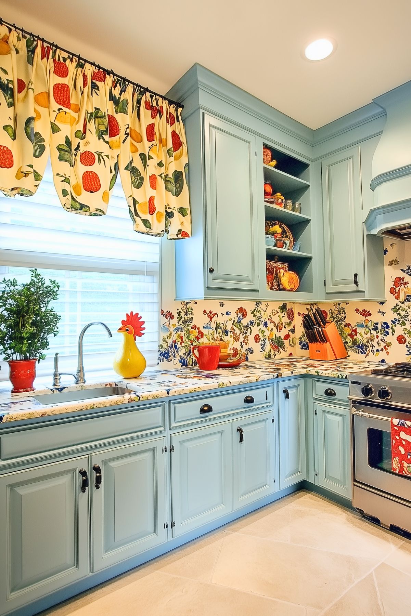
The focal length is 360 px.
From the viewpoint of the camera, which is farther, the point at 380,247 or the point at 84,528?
the point at 380,247

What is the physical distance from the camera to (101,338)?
7.22 feet

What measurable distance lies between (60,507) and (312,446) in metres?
1.69

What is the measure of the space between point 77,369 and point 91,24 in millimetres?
1805

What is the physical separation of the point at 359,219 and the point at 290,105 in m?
0.96

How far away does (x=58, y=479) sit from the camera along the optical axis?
58.7 inches

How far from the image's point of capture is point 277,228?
9.22 ft

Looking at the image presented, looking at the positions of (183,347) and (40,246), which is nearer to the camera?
(40,246)

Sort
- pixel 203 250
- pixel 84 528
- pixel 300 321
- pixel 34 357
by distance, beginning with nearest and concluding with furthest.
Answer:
pixel 84 528
pixel 34 357
pixel 203 250
pixel 300 321

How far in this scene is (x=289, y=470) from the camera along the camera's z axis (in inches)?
95.4

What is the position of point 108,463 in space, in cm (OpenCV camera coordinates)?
(-44, 71, 162)

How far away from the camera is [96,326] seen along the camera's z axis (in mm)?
2191

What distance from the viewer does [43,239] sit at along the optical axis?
6.57ft

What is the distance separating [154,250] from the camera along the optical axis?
96.7 inches

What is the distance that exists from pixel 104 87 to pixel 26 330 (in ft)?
4.76

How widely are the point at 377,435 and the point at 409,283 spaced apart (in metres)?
1.17

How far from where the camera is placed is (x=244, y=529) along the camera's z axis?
6.86ft

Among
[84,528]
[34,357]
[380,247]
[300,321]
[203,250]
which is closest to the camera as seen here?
[84,528]

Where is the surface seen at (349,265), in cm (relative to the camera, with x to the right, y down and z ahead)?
(110, -32, 273)

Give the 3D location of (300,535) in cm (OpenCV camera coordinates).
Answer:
(54, 129, 203)

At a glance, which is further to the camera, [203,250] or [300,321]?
[300,321]

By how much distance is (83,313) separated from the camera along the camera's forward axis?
2.14 metres

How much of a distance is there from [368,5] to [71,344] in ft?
7.67
